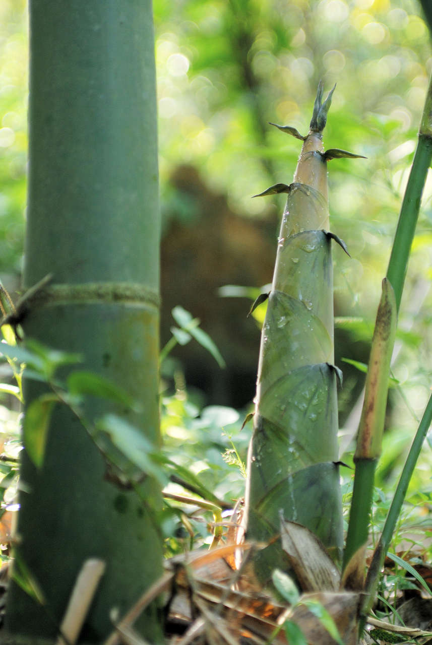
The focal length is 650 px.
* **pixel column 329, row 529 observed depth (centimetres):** 63.0
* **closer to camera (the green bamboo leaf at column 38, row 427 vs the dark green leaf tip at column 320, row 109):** green bamboo leaf
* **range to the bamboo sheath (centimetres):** 63.8
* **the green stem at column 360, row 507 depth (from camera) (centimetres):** 60.4
